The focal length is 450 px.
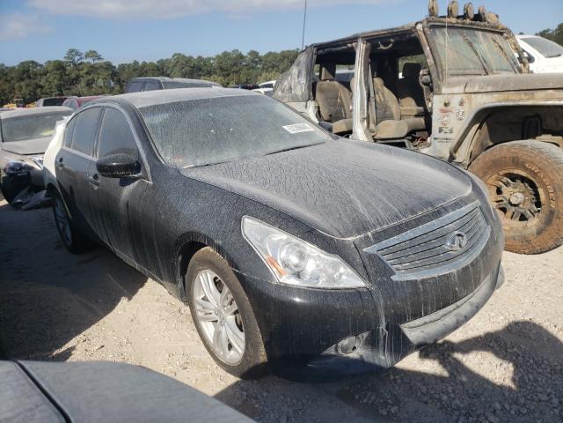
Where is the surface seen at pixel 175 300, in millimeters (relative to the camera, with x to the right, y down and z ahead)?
(-843, 710, 3594)

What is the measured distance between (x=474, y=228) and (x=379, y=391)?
3.46ft

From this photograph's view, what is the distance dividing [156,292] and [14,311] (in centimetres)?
114

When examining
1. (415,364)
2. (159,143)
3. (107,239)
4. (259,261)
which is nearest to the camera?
(259,261)

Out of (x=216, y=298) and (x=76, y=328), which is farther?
(x=76, y=328)

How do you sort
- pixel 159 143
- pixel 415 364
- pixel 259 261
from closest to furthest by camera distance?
pixel 259 261 → pixel 415 364 → pixel 159 143

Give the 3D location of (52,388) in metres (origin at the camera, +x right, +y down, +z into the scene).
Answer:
(-0.60, 0.46, 1.18)

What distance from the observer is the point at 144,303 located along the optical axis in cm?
360

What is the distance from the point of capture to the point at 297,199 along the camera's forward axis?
2.44 metres

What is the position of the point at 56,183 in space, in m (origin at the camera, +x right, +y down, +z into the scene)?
(-2.32, -0.29, 4.67)

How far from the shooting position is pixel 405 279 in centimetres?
215

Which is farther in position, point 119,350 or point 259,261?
point 119,350

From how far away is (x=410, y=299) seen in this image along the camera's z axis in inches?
84.4

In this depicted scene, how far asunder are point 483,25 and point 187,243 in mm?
4506

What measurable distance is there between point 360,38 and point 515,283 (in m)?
3.17

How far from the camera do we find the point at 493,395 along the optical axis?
229 centimetres

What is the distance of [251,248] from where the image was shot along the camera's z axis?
2.21m

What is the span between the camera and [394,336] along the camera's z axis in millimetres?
2127

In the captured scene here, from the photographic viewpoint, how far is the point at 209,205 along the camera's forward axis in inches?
99.3

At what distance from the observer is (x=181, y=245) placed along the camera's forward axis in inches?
104

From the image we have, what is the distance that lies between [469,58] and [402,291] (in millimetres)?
3573

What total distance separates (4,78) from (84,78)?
7.53m
